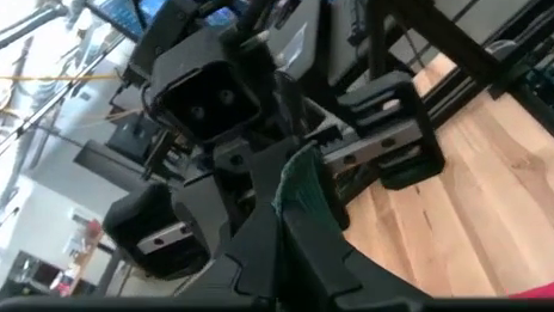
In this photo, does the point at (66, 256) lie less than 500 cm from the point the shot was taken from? Yes.
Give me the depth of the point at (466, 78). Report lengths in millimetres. Approximately 651 mm.
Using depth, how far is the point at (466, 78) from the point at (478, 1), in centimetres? Approximately 222.9 cm.
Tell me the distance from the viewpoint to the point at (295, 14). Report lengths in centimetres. Approximately 144.9 cm.
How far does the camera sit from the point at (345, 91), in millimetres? Approximately 1060 mm.
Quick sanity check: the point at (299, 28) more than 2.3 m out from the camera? No.
